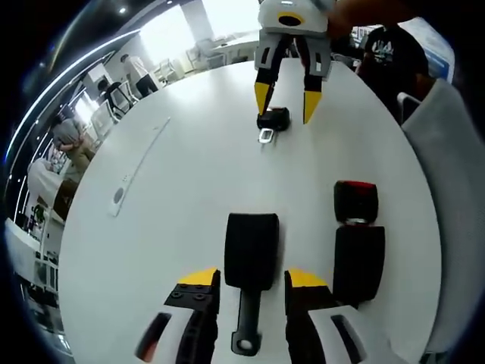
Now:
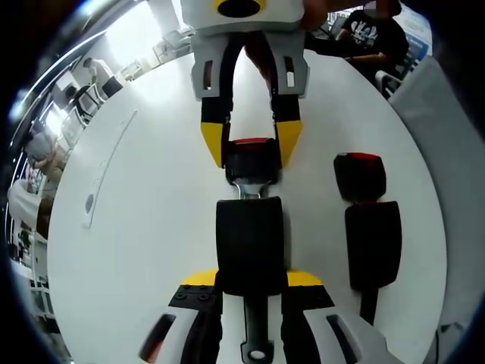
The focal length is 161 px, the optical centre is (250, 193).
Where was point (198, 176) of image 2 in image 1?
[220, 184]
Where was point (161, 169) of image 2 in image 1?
[188, 173]
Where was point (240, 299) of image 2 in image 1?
[237, 291]
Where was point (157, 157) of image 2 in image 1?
[186, 162]
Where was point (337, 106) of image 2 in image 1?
[351, 134]
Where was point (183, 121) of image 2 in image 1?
[212, 134]
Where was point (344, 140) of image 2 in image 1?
[350, 167]
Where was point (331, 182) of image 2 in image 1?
[330, 204]
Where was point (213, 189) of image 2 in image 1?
[230, 197]
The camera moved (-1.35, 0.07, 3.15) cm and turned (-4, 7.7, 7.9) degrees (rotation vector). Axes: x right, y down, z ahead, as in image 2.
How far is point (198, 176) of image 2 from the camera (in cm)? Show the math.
In image 1: (220, 184)
Lens distortion: small
With the camera's turn undone = (220, 184) rotated by (4, -7.7, -7.9) degrees = (195, 178)
Disparity in x = 195 − 198 = -3 px, too small to triangulate
Depth by eye ≈ 17.3 cm
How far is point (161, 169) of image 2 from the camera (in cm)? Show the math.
In image 1: (188, 173)
Lens distortion: too large to triangulate
Depth by eye ≈ 18.7 cm
